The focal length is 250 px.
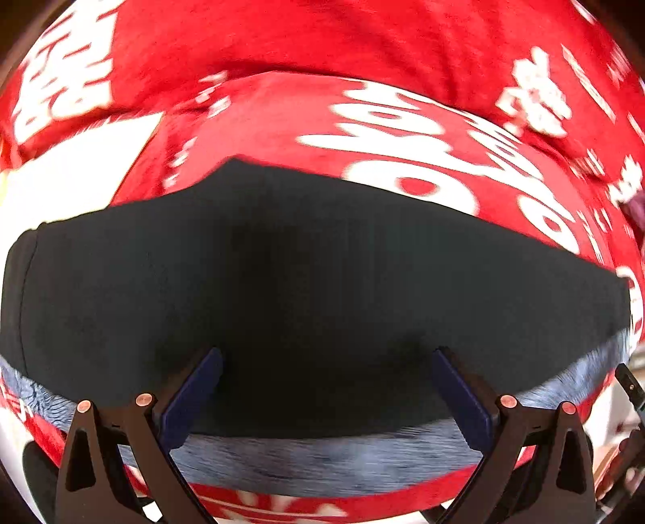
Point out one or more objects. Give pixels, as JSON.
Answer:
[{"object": "red printed blanket", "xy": [363, 44]}]

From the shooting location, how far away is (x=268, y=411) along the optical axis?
112 mm

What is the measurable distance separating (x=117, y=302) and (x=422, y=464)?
221mm

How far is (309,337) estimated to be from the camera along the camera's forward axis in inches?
4.99

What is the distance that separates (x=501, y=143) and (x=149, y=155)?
500mm

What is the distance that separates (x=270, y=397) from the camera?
11.5cm

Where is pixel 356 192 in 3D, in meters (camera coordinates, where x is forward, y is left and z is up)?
(0.156, -0.022, 0.054)

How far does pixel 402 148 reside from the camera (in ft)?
0.726

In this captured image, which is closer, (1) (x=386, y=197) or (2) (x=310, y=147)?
(1) (x=386, y=197)

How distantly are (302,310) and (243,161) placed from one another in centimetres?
11.2

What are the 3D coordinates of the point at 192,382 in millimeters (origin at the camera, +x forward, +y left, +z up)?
(79, 50, -41)

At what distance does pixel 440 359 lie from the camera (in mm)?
99

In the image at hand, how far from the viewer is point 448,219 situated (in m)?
0.157

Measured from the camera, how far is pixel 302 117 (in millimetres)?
237

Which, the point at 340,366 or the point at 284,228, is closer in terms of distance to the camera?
the point at 340,366

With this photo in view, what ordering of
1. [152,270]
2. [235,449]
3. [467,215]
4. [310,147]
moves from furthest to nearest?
[310,147] → [467,215] → [152,270] → [235,449]

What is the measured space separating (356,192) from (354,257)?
4.6cm

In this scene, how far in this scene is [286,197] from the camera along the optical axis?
15.1cm
